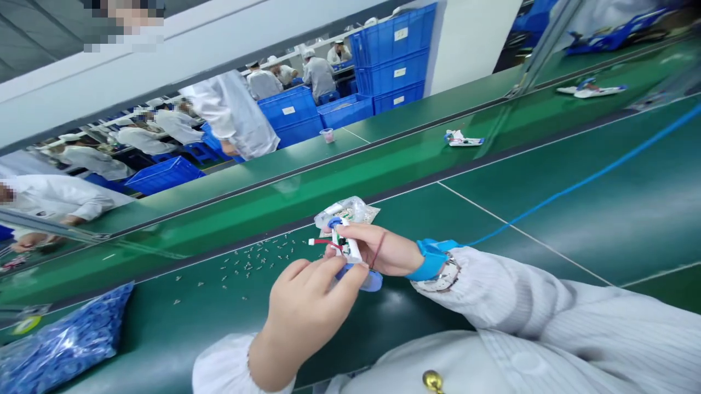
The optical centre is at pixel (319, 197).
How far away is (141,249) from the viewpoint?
0.751m

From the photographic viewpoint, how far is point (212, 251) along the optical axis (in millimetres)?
585

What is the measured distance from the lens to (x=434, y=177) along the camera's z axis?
52.5 cm

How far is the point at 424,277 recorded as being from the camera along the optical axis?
189 mm

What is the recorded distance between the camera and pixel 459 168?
1.719 feet

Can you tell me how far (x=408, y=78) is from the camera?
5.344 ft

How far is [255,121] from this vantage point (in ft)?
3.610

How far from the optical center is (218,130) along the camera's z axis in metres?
0.993

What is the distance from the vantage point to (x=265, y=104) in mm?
1524

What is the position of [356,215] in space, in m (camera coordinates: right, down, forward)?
(0.088, 0.058, 0.410)

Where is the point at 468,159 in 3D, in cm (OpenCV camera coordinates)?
(46.9, -15.7, 54.5)

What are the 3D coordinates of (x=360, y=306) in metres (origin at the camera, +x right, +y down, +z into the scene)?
(0.109, 0.392, 0.467)

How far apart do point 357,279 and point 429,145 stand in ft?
2.415
